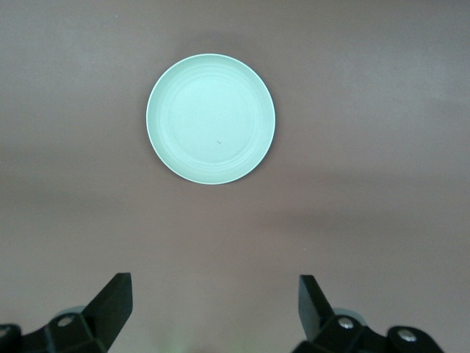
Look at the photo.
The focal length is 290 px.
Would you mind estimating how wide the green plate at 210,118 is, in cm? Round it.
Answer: 23 centimetres
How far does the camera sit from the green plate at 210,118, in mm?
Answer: 517 millimetres
